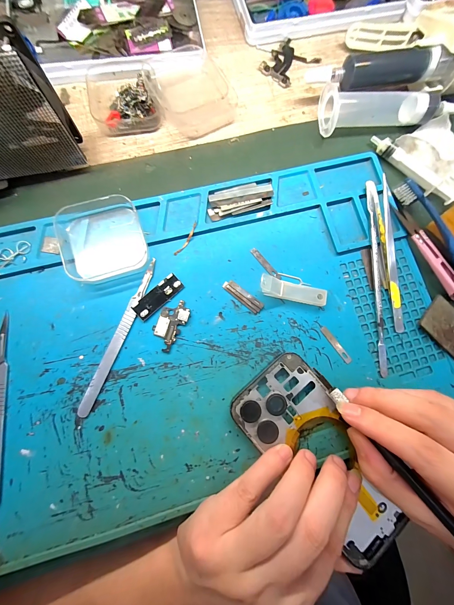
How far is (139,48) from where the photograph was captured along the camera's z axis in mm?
232

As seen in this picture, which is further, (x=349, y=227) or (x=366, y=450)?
(x=349, y=227)

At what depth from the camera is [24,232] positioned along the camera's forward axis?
0.196m

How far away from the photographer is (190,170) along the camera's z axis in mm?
221

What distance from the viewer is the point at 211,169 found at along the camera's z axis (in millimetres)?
223

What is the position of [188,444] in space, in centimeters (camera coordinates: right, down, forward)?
(-2.9, 10.9, 18.1)

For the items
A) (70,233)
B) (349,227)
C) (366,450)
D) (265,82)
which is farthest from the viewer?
(265,82)

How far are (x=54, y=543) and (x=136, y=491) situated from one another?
0.061m

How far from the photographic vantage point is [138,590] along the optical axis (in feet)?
0.576

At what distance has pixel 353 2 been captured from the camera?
0.266 metres

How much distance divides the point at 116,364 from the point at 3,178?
0.178 metres

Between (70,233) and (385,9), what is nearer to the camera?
(70,233)

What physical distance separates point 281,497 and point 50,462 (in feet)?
0.541

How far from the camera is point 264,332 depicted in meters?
0.199

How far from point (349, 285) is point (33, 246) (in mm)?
269

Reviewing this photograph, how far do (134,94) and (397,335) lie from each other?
1.019ft

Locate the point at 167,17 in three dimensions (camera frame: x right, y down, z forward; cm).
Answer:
(-6.0, -28.6, 23.8)

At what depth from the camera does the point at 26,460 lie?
6.78 inches

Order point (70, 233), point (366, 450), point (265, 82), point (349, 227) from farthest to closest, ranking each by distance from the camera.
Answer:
point (265, 82) → point (349, 227) → point (70, 233) → point (366, 450)

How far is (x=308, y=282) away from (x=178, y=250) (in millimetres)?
116

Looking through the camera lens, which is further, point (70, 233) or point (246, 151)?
point (246, 151)

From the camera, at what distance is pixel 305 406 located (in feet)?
0.604
